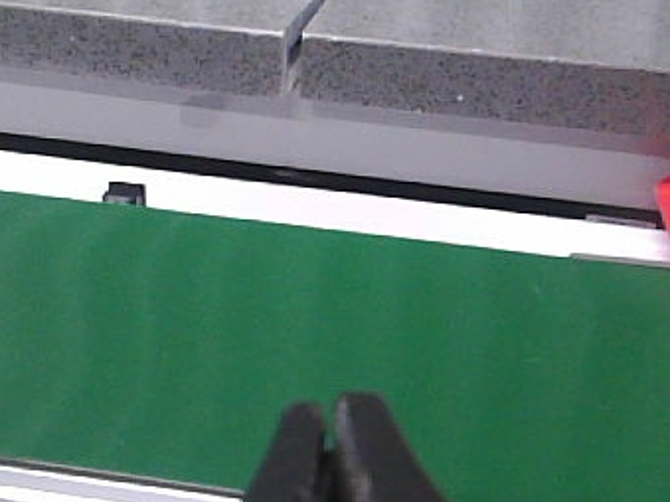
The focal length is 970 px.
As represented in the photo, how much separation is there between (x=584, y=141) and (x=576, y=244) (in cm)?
5.7

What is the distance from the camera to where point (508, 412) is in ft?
0.979

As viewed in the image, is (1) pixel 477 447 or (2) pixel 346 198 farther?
(2) pixel 346 198

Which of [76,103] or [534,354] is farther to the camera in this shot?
[76,103]

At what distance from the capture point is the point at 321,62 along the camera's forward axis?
0.530m

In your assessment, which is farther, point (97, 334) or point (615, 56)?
point (615, 56)

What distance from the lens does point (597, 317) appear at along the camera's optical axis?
345 mm

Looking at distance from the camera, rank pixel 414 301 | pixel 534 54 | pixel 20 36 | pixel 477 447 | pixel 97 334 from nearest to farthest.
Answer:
1. pixel 477 447
2. pixel 97 334
3. pixel 414 301
4. pixel 534 54
5. pixel 20 36

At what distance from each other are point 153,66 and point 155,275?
0.744 feet

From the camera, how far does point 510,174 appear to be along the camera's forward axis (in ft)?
1.841

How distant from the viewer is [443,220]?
552mm

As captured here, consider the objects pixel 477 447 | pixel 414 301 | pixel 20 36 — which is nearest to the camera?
pixel 477 447

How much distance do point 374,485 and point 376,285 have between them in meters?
0.262

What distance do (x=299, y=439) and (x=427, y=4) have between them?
20.24 inches

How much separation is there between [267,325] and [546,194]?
282mm

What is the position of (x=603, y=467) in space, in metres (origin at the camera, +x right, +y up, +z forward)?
(0.076, -0.061, 0.280)

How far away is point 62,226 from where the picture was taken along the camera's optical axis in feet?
1.247

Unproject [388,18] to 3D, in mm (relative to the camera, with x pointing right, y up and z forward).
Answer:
(31, 134, 557)

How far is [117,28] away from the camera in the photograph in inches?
21.16

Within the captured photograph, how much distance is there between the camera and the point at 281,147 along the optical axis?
577 millimetres

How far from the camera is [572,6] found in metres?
0.597

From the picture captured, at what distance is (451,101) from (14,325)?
28.6 cm

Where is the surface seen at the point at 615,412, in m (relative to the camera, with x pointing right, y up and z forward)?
(0.085, -0.049, 0.301)
